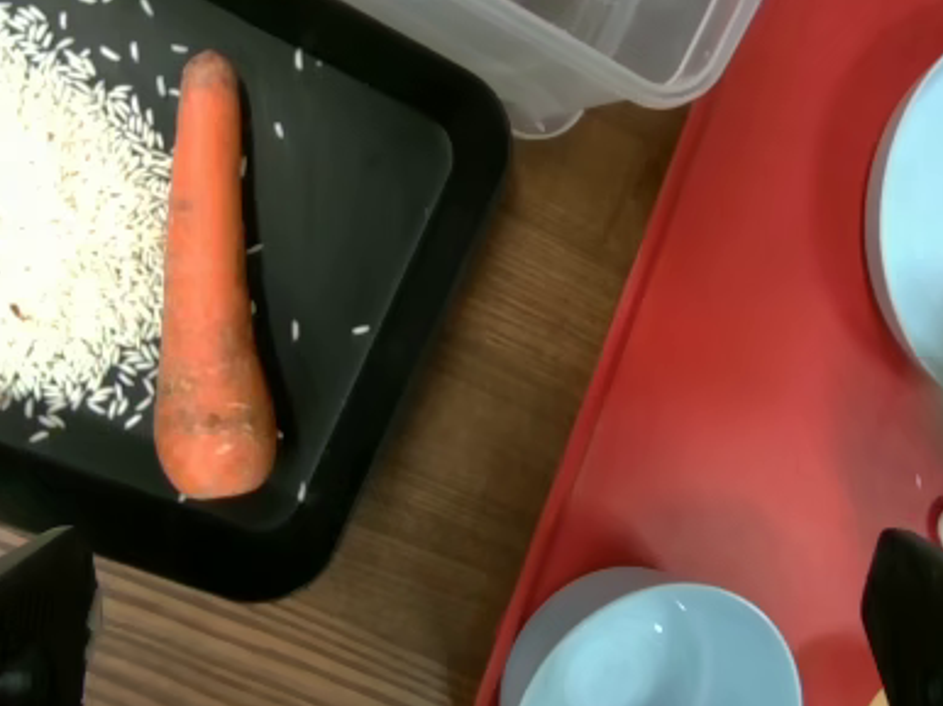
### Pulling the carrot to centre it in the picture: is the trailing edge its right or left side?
left

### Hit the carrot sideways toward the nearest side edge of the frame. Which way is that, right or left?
left

